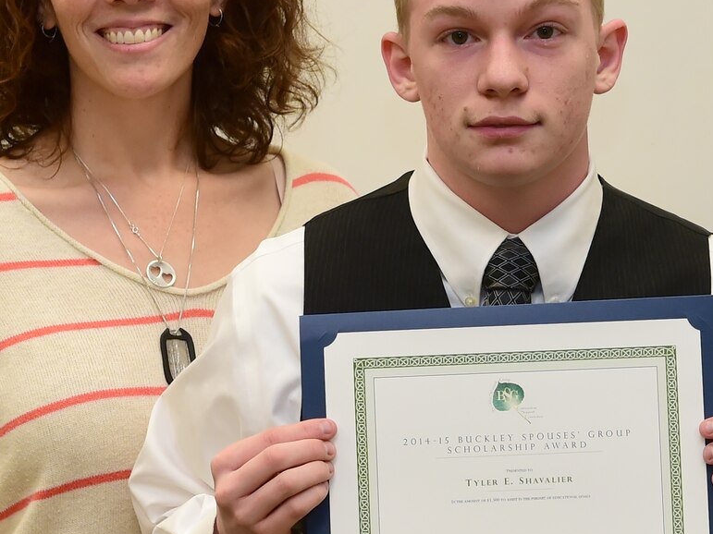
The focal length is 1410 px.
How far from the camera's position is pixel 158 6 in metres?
1.65

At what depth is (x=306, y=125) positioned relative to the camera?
95.5 inches

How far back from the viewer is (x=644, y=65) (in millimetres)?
2215

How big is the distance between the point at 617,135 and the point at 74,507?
1.11 meters

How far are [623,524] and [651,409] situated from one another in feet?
0.35

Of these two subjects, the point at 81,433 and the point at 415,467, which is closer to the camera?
the point at 415,467

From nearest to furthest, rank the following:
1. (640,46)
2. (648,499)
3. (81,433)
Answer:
(648,499) < (81,433) < (640,46)

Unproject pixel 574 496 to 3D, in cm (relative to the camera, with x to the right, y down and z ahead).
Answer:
(20, 21, 126)

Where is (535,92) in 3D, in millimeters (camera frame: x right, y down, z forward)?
(168, -162, 1322)

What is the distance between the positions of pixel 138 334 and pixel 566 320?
0.54 m

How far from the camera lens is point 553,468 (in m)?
1.26

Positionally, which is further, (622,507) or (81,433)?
(81,433)

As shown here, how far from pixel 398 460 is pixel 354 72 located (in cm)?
123

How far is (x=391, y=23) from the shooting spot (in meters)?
2.40

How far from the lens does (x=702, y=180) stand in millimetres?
2194

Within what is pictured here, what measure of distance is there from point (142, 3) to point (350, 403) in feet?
1.96

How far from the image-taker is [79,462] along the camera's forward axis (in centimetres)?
152

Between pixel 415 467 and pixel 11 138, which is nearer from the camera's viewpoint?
pixel 415 467

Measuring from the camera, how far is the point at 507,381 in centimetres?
127

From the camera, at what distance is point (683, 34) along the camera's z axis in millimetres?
2192

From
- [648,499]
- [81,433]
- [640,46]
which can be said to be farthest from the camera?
[640,46]

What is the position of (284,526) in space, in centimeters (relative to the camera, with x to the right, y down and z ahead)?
(-6, 23, 126)

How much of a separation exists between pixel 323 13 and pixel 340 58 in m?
0.08
